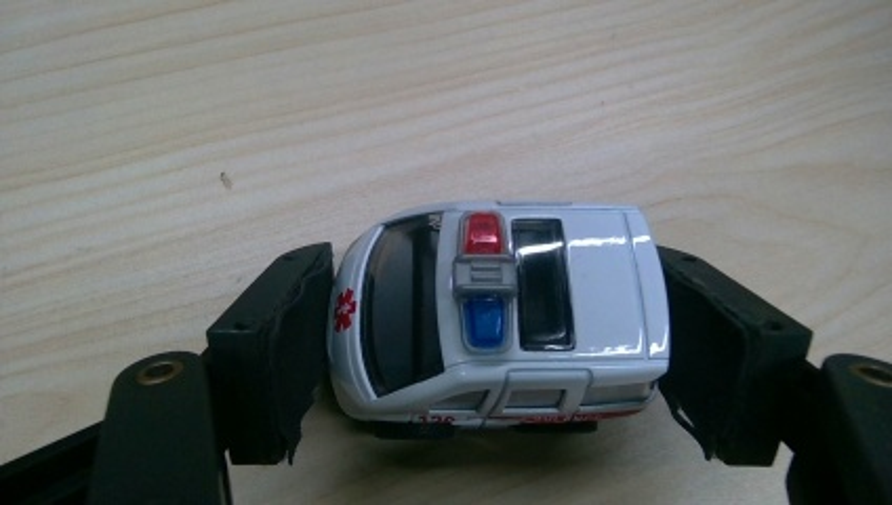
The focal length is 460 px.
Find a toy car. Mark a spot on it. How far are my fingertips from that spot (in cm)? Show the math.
Where the fingertips would meet: at (484, 283), depth ≈ 11.4 cm
Toy car: at (499, 312), depth ≈ 6.0 cm
Forward = object depth - fingertip depth = 6.0 - 11.4 = -5.4 cm
Right of the fingertips ≈ -0.2 cm
Down from the fingertips ≈ 0.0 cm
Total distance = √(forward² + right² + down²) = √((-5.4)² + (-0.2)² + 0.0²) = 5.4 cm
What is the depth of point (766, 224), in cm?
11.8
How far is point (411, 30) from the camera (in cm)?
14.3
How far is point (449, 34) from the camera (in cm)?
14.2
